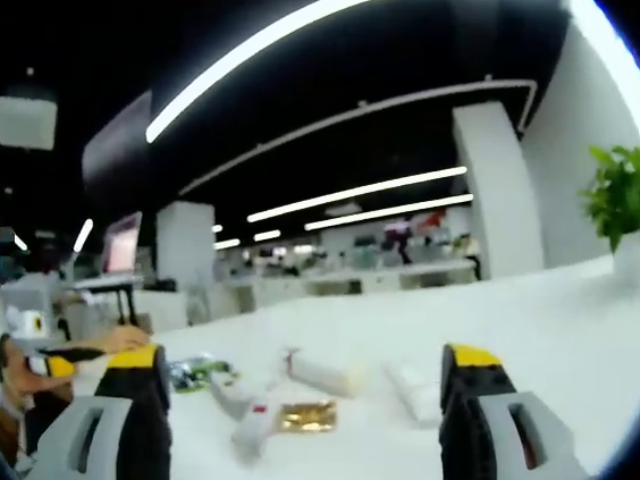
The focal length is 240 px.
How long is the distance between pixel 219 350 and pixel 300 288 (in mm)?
2527

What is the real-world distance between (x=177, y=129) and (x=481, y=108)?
4.047 metres

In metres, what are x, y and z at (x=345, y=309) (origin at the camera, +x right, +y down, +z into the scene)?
(0.095, 0.254, 0.859)

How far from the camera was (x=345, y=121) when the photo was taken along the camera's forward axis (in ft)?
9.606

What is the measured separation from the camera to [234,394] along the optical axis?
0.232 m

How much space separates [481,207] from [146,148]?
2855 millimetres

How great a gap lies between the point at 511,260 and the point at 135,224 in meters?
3.040

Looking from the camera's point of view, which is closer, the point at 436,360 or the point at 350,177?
the point at 436,360

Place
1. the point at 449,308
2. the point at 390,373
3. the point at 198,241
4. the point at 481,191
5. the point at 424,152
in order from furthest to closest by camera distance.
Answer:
1. the point at 198,241
2. the point at 424,152
3. the point at 481,191
4. the point at 449,308
5. the point at 390,373

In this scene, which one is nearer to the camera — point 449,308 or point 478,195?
point 449,308

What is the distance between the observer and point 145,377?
61 mm

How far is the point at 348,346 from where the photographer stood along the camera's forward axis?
0.459 meters

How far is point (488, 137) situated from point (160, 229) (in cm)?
588.3

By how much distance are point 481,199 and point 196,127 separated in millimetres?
3713

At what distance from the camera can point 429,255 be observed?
3562 millimetres

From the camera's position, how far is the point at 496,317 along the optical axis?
43.0cm

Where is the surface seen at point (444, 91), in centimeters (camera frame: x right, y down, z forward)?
(141.6, -166.1, 206.3)

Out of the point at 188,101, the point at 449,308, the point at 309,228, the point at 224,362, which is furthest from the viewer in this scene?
the point at 309,228

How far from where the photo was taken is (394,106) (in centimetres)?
251.0

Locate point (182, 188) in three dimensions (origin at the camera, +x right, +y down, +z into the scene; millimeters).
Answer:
(-2797, -1059, 4273)

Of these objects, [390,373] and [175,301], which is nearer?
[390,373]

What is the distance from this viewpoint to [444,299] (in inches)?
29.55

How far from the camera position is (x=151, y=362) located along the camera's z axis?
7.2cm
